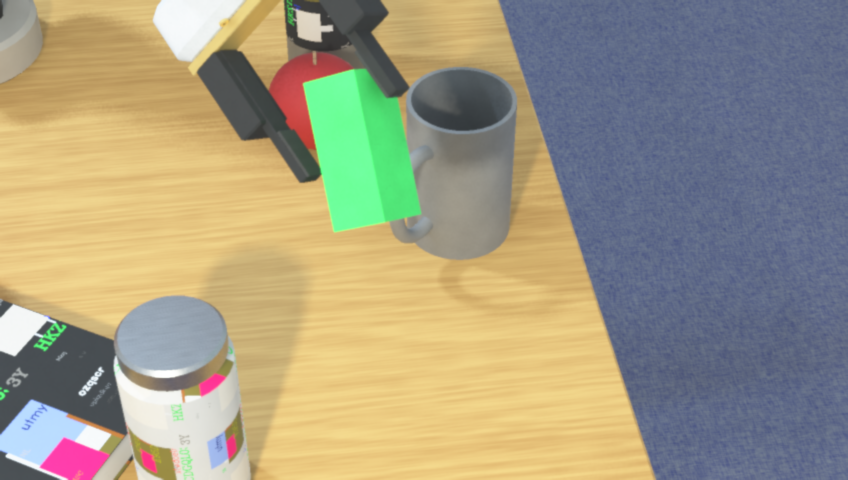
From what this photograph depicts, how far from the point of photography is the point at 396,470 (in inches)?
31.53

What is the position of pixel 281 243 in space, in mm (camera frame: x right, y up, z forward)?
(-97, -2, 942)

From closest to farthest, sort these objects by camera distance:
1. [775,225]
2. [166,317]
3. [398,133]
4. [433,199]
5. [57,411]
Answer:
[398,133] → [166,317] → [57,411] → [433,199] → [775,225]

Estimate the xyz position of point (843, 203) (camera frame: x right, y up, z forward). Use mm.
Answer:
(697, 61, 2301)

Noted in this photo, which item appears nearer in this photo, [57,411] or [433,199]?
[57,411]

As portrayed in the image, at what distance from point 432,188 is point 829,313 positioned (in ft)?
4.502

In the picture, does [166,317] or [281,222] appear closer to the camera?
[166,317]

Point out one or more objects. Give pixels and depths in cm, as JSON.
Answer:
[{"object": "jar", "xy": [181, 391], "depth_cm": 69.7}, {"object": "block", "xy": [361, 151], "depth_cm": 61.4}]

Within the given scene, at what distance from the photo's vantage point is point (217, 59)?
0.656 meters

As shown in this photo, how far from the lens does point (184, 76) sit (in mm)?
1082

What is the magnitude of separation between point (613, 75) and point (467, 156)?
1.740m

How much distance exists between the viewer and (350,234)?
3.113 feet

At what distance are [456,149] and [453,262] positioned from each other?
9.5 cm

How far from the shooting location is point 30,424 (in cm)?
79.3

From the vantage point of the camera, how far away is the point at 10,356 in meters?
0.832

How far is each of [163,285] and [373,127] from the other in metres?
0.340

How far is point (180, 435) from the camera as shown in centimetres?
71.3

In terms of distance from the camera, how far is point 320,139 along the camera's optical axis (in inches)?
24.61
